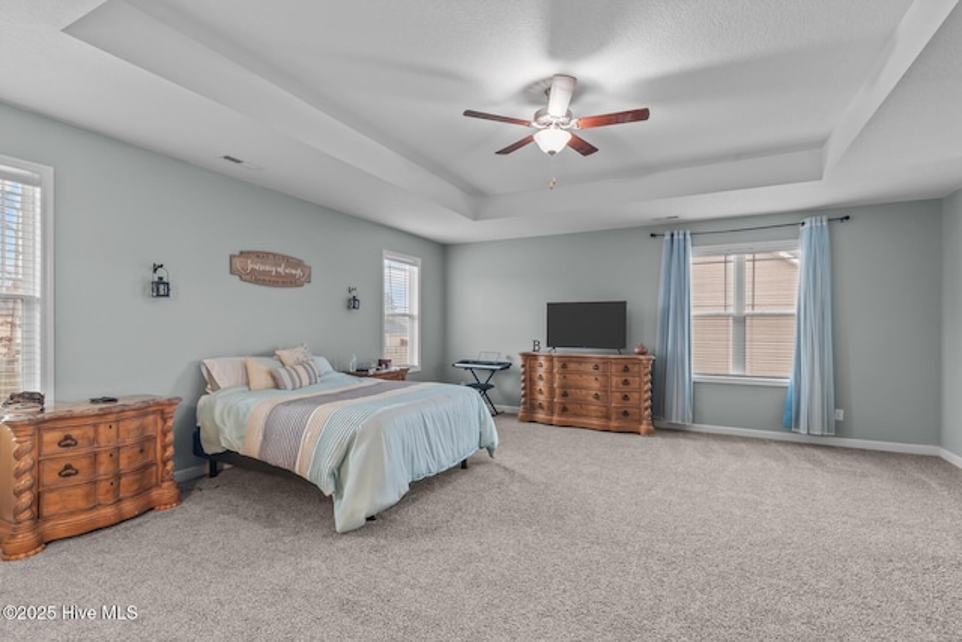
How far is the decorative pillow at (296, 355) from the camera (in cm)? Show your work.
Edges: (276, 357), (310, 350)
True size ≈ 32.1 cm
Size in the image = √((310 − 276)² + (357 − 350)²) = 35 px
Focal length ≈ 470 px
Depth = focal length × true size ÷ size in the image = 470 × 32.1 ÷ 35 = 431.1 cm
